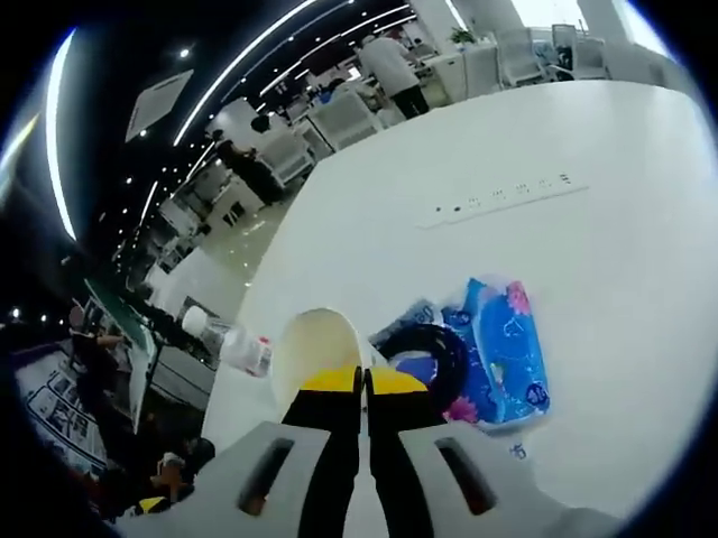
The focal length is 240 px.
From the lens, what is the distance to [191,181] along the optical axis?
4546mm

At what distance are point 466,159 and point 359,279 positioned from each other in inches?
12.63

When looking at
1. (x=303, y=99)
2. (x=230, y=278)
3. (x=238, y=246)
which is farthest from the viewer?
(x=238, y=246)

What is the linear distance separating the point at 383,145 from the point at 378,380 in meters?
0.727

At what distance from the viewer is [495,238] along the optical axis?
0.910 ft

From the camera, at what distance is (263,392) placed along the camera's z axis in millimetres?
322

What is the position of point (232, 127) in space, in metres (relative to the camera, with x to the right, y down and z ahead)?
(-3.164, -3.353, 4.425)

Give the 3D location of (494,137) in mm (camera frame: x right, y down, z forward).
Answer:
(291, -283, 411)

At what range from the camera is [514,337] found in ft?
0.542

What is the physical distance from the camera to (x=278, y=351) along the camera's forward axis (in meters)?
0.149

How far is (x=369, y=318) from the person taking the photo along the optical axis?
1.026ft

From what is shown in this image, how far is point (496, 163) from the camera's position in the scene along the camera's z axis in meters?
0.361

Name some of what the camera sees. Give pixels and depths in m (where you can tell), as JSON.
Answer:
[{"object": "white power strip", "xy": [505, 196], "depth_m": 0.307}, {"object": "dark ring", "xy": [433, 350]}, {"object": "bottle", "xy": [231, 344], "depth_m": 0.230}, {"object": "blue packet", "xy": [505, 356], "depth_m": 0.158}, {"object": "cup", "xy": [314, 350], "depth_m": 0.144}]

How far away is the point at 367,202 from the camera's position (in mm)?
504

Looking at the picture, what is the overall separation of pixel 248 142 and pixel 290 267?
10.637 feet

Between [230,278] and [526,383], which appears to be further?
[230,278]

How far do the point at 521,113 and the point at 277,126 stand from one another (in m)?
3.121

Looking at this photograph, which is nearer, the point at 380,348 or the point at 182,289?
the point at 380,348
